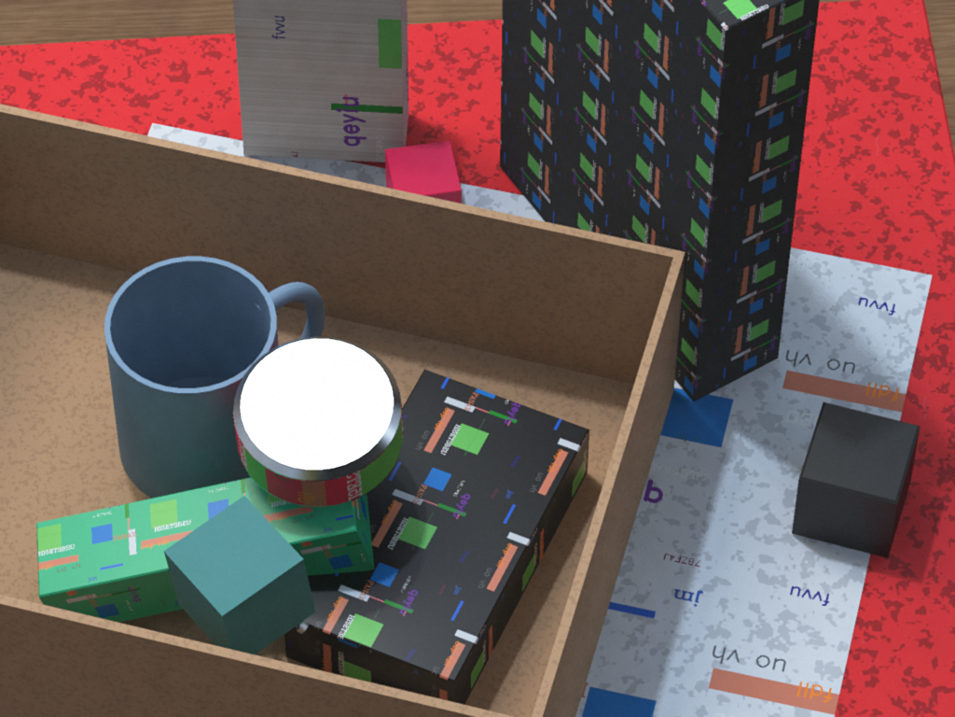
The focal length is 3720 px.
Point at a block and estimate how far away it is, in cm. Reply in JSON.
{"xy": [240, 579], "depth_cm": 181.4}
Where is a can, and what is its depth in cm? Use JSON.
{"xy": [318, 421], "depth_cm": 187.1}
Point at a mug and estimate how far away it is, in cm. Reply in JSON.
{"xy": [189, 347], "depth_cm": 200.4}
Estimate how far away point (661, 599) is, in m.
1.948
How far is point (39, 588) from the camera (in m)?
1.898
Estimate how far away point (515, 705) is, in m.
1.906
